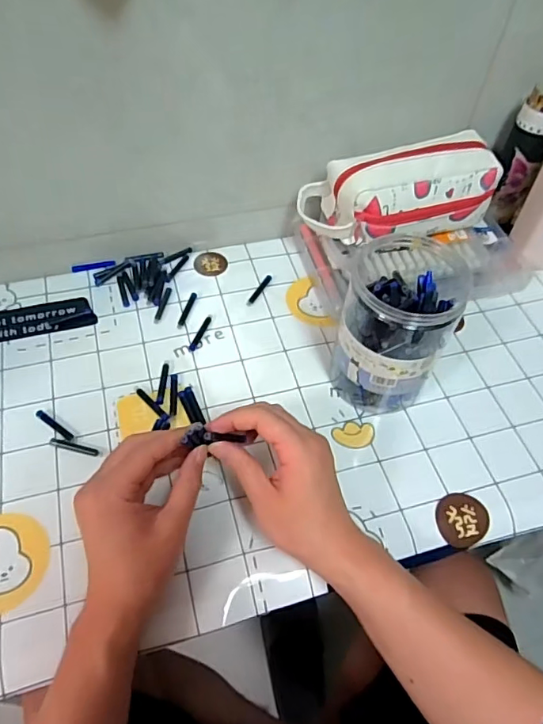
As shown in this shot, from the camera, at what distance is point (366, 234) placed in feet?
1.820

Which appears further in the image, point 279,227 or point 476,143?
point 279,227

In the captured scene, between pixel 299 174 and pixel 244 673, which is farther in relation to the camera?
pixel 244 673

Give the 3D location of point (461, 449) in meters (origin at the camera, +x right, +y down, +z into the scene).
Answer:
(0.187, 0.086, 0.502)

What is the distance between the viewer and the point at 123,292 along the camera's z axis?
59.8 centimetres

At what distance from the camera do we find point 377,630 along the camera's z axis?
0.379m

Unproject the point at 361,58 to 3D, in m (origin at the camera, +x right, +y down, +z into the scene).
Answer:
(0.092, -0.310, 0.522)

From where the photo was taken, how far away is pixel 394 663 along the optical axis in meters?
0.381

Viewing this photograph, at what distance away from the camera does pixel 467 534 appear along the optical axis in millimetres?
458

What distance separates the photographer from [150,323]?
22.53 inches

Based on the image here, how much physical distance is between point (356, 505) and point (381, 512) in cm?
2.3

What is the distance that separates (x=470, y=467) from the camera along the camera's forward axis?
492 mm

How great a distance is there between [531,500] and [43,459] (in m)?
0.456

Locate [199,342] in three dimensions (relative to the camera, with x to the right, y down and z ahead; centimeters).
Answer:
(-7.9, -2.1, 56.0)

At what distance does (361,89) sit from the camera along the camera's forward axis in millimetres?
550

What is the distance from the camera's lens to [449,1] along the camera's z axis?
50.1 centimetres

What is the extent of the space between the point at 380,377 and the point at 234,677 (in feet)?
2.712

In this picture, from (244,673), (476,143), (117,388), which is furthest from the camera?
(244,673)

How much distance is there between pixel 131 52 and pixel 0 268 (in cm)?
28.1

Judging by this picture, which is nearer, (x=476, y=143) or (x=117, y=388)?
(x=117, y=388)

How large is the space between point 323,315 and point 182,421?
8.23 inches

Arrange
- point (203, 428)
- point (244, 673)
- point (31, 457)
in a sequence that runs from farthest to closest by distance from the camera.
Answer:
point (244, 673)
point (31, 457)
point (203, 428)

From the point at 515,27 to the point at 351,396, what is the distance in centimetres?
42.9
